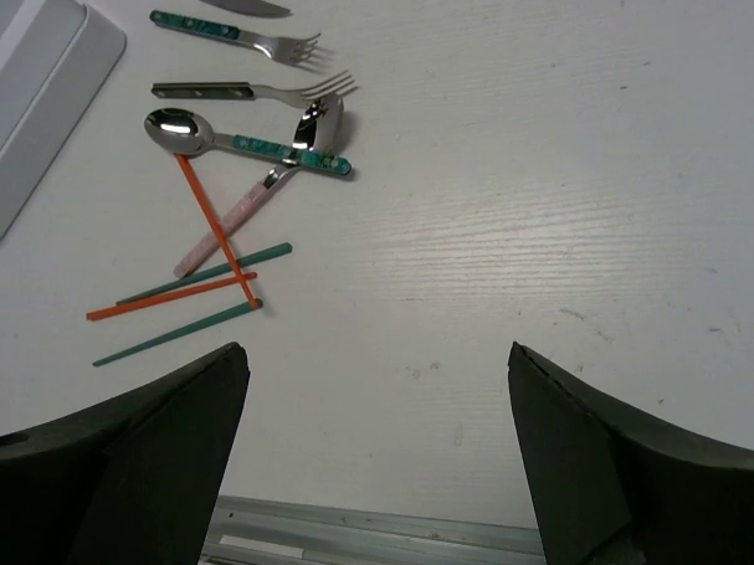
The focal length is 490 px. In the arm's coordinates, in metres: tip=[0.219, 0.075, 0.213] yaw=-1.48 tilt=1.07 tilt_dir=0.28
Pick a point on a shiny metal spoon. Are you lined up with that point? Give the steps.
Shiny metal spoon: pixel (183, 132)
Where the gripper would land, going straight down: (484, 365)
Gap right in the picture: about -0.260 m
Gap up in the picture: about 0.204 m
Picture right, in the arm's axes = (cos(yaw), sin(yaw)) = (cos(-1.48), sin(-1.48)) = (0.091, -0.996)
Picture up, in the arm's axes = (-sin(yaw), cos(yaw)) = (0.996, 0.091)
Move = gap right * picture right + gap up * picture up = -0.260 * (0.091, -0.996) + 0.204 * (0.996, 0.091) = (0.180, 0.278) m
New position = tip + move = (0.219, 0.075) + (0.180, 0.278) = (0.399, 0.353) m
Length of the move = sqrt(0.180^2 + 0.278^2) = 0.331 m
Lined up (within 0.02 m)? 0.331 >= 0.02, so no
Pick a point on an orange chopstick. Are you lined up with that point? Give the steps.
Orange chopstick: pixel (183, 162)
Where the gripper would land, going straight down: (484, 365)
Gap right in the picture: about -0.269 m
Gap up in the picture: about 0.184 m
Picture right, in the arm's axes = (cos(yaw), sin(yaw)) = (cos(-1.48), sin(-1.48)) = (0.091, -0.996)
Picture up, in the arm's axes = (-sin(yaw), cos(yaw)) = (0.996, 0.091)
Move = gap right * picture right + gap up * picture up = -0.269 * (0.091, -0.996) + 0.184 * (0.996, 0.091) = (0.159, 0.285) m
New position = tip + move = (0.219, 0.075) + (0.159, 0.285) = (0.378, 0.360) m
Length of the move = sqrt(0.159^2 + 0.285^2) = 0.326 m
Lined up (within 0.02 m)? 0.326 >= 0.02, so no
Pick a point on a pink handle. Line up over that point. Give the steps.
Pink handle: pixel (257, 194)
Where the gripper would land, going straight down: (484, 365)
Gap right in the picture: about -0.184 m
Gap up in the picture: about 0.141 m
Picture right, in the arm's axes = (cos(yaw), sin(yaw)) = (cos(-1.48), sin(-1.48)) = (0.091, -0.996)
Picture up, in the arm's axes = (-sin(yaw), cos(yaw)) = (0.996, 0.091)
Move = gap right * picture right + gap up * picture up = -0.184 * (0.091, -0.996) + 0.141 * (0.996, 0.091) = (0.124, 0.196) m
New position = tip + move = (0.219, 0.075) + (0.124, 0.196) = (0.343, 0.271) m
Length of the move = sqrt(0.124^2 + 0.196^2) = 0.232 m
Lined up already (within 0.02 m)? 0.232 >= 0.02, so no
